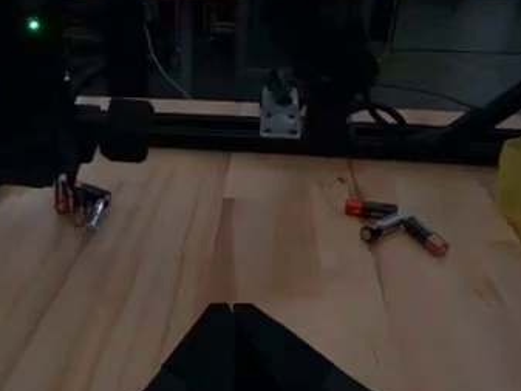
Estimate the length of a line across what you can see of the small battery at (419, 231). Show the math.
Real size ≈ 4.7 cm
Edge pixels: (405, 219), (446, 253)
Size in pixels = √((446 - 405)² + (253 - 219)²) = 53 px
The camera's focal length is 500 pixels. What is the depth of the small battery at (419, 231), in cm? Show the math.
Depth = focal length · real size / size in pixels = 500 · 4.7 / 53 = 44.3 cm
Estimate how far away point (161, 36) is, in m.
3.168
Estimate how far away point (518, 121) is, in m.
0.655
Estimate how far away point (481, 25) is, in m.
4.316
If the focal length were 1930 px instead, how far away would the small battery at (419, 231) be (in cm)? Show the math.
Depth = focal length · real size / size in pixels = 1930 · 4.7 / 53 = 171.2 cm
